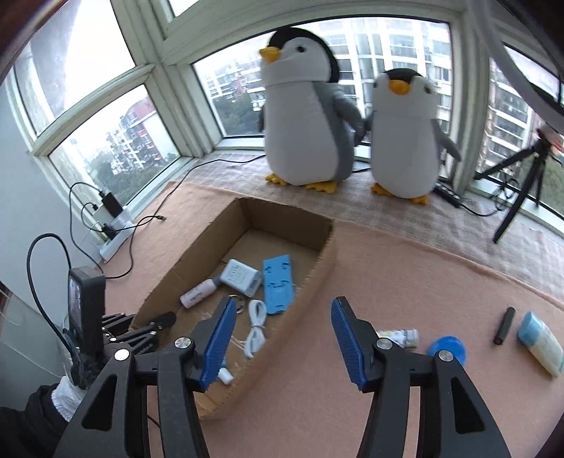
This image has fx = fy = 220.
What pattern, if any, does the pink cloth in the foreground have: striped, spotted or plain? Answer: Plain
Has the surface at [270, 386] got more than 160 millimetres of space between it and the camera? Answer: Yes
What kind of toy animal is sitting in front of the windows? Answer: Penguin
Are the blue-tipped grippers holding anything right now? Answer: No, nothing
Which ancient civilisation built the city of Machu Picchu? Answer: The Inca
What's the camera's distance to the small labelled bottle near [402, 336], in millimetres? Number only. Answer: 194
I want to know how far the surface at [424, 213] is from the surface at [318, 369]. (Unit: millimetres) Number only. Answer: 283
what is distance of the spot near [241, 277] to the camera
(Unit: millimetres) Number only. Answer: 275
